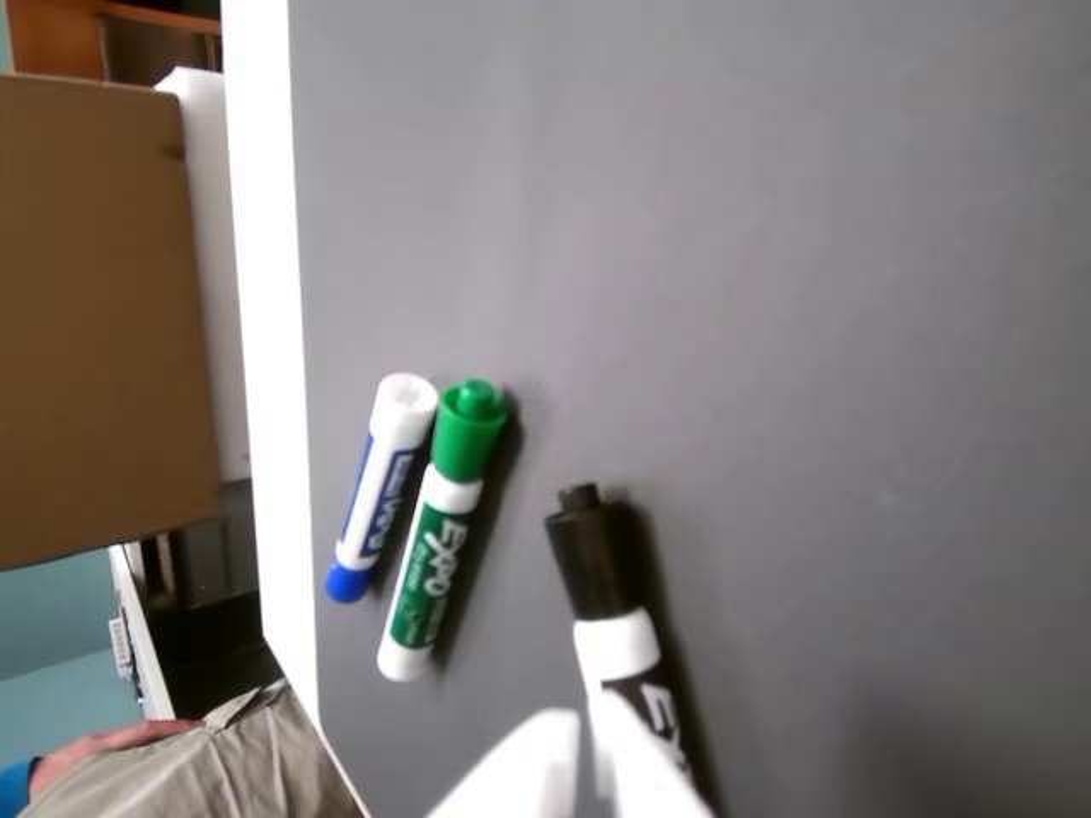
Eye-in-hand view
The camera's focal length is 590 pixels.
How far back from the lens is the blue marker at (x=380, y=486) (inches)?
It's roughly 8 inches from the lens.
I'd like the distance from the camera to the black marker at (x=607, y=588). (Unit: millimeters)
Approximately 118 millimeters.
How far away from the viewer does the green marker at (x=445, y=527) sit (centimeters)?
I'd estimate 17 centimeters.
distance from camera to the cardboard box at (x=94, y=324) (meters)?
Close to 0.54 meters.
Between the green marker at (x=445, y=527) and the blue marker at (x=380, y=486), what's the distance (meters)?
I get 0.04 meters.
